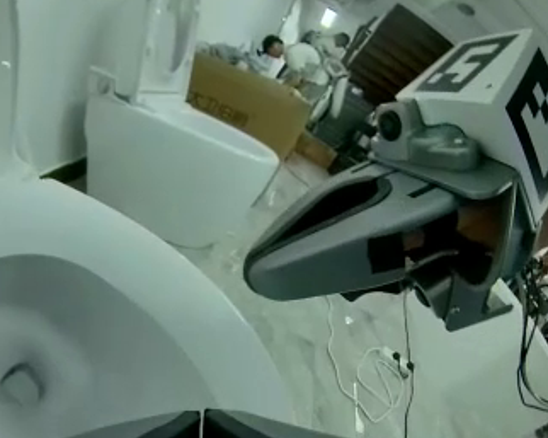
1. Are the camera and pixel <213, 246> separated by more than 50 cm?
yep
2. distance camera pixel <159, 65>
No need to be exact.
~75 cm
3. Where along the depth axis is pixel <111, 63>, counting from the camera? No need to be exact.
~65 cm
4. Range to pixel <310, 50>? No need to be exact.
~252 cm
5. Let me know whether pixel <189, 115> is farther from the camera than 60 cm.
yep
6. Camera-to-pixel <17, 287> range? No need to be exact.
~20 cm
